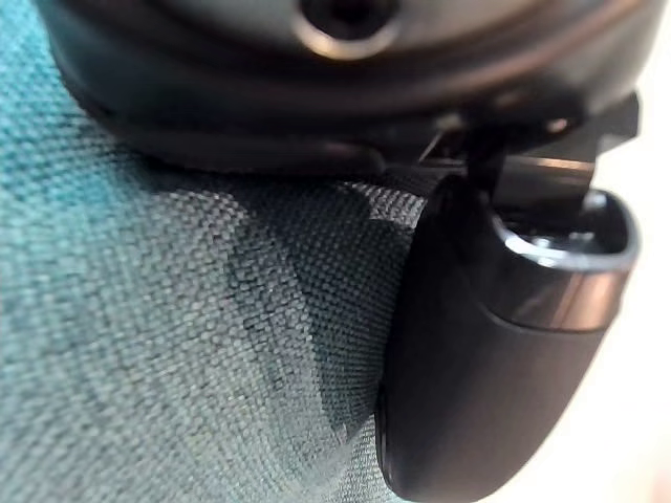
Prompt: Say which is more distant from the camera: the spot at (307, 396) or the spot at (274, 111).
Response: That would be the spot at (307, 396).

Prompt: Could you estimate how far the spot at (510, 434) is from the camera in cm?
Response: I'd say 7.2 cm.

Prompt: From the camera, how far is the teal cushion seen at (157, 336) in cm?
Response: That's 6.0 cm.

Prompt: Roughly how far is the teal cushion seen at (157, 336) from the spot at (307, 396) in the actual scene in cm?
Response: approx 3.9 cm

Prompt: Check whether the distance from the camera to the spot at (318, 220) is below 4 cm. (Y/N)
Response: N

